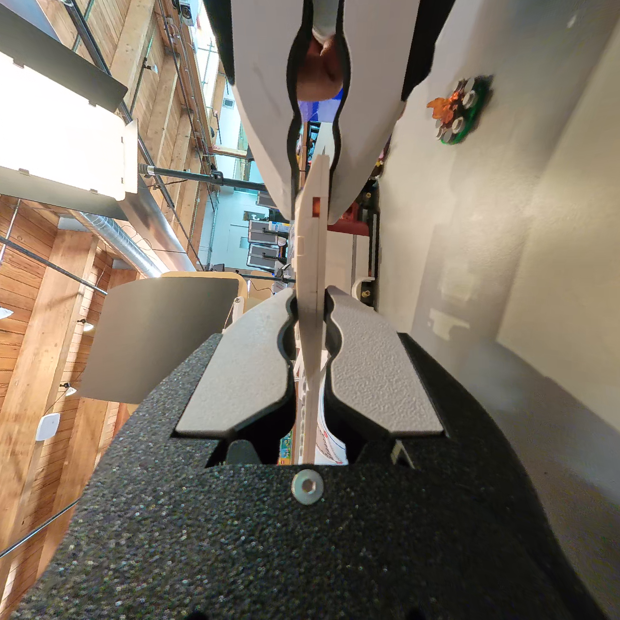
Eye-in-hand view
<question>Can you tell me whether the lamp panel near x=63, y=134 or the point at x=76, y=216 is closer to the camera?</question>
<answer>the lamp panel near x=63, y=134</answer>
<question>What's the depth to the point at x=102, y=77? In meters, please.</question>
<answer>0.600 m</answer>
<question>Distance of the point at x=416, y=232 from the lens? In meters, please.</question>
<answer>0.192 m</answer>
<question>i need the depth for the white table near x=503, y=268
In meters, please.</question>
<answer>0.119 m</answer>
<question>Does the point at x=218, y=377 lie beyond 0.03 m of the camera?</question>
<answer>yes</answer>
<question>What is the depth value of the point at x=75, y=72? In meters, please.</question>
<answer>0.567 m</answer>
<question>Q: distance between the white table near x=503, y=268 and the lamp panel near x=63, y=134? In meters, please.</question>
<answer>0.873 m</answer>
